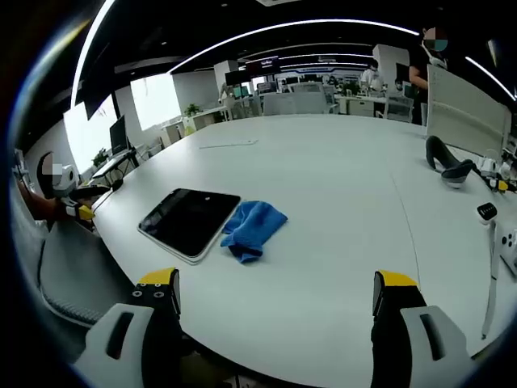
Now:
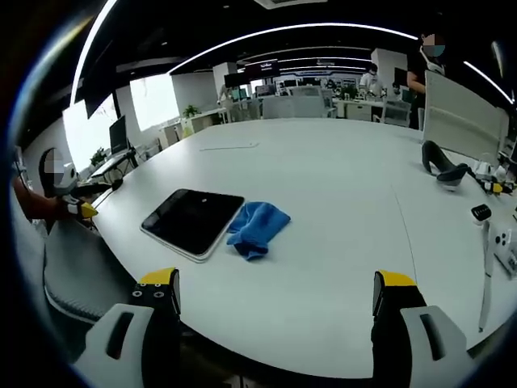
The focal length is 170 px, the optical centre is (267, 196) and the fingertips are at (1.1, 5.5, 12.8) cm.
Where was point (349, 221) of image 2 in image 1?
[349, 220]
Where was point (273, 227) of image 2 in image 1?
[269, 227]
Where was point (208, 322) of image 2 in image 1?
[204, 324]
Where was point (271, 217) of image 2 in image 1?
[267, 217]
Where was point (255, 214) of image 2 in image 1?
[250, 214]
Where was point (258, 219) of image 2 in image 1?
[253, 219]
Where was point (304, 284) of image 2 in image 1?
[301, 287]
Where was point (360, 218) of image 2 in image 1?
[361, 216]
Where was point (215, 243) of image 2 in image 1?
[209, 244]
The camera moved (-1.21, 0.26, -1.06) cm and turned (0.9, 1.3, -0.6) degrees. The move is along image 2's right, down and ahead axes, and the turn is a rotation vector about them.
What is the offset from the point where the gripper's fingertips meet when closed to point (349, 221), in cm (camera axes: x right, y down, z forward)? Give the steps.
In image 1: (349, 220)
Lens distortion: small
Without the rotation = (349, 220) rotated by (-0.9, -1.3, 0.6) degrees = (344, 223)
Shift in x = 344 − 349 = -5 px, too small to triangulate
Depth by eye ≈ 25.7 cm
Right of the camera ≈ 13.6 cm
Down from the camera ≈ 4.2 cm
From the fingertips = (right, down, depth) − fingertips = (13.6, 4.2, 25.7) − (1.1, 5.5, 12.8) = (12.5, -1.3, 12.9) cm
If I closed now, would that point be between the fingertips? no
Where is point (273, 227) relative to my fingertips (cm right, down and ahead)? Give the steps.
In image 1: (269, 227)
Lens distortion: small
Without the rotation = (269, 227) rotated by (-0.9, -1.3, 0.6) degrees = (265, 230)
Shift in x = 265 − 273 = -8 px, too small to triangulate
Depth by eye ≈ 26.7 cm
Right of the camera = (x − centre x) × depth / focal length = (273 − 267) × 26.7 / 170 = 0.9 cm
Down from the camera = (y − centre y) × depth / focal length = (227 − 196) × 26.7 / 170 = 4.9 cm
From the fingertips = (right, down, depth) − fingertips = (0.9, 4.9, 26.7) − (1.1, 5.5, 12.8) = (-0.2, -0.6, 13.9) cm
If I closed now, would that point be between the fingertips? no
